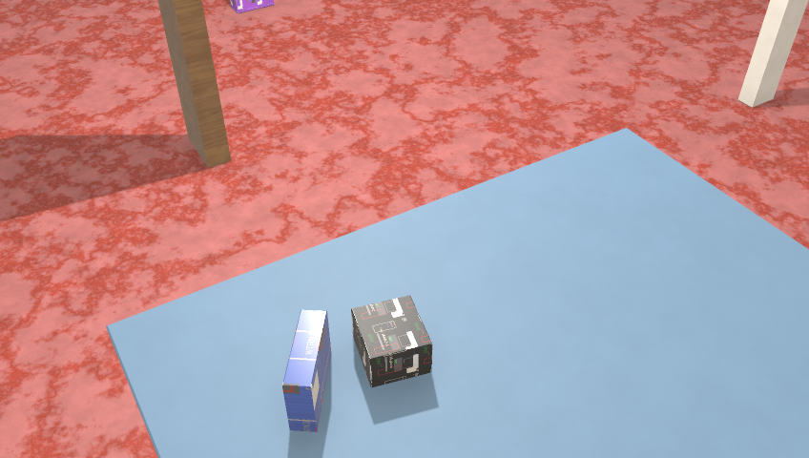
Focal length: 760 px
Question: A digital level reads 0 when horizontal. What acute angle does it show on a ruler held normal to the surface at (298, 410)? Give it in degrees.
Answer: about 0 degrees

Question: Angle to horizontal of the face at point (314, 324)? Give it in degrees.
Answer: about 0 degrees

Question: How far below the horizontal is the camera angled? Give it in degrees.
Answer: about 41 degrees

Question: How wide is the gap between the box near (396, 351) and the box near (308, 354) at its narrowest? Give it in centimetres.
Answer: about 3 cm

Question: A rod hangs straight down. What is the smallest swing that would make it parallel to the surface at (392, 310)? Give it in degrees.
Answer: about 90 degrees

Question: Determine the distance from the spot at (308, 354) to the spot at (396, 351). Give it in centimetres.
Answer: about 9 cm

